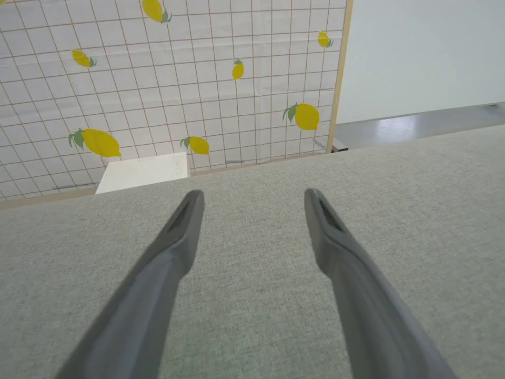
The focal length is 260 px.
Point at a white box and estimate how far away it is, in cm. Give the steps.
Pixel: (142, 173)
Opposite edges: (101, 178), (187, 162)
Span in the image = √((187 − 101)² + (178 − 162)²) = 87 px
Actual span ≈ 22.9 cm
Distance from the camera = focal length × actual span ÷ span in the image = 260 × 22.9 ÷ 87 = 68.4 cm
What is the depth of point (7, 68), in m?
0.565
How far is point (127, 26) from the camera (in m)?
0.574
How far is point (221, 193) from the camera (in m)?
0.242
